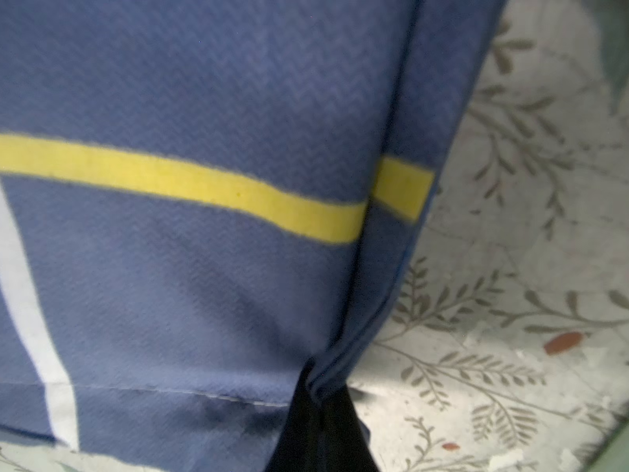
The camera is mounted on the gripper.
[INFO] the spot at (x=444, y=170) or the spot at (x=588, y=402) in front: the spot at (x=444, y=170)
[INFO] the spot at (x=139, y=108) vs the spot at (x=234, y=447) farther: the spot at (x=234, y=447)
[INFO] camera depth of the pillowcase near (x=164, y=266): 7.3 centimetres
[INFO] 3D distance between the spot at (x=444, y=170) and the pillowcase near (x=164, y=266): 7.6 centimetres
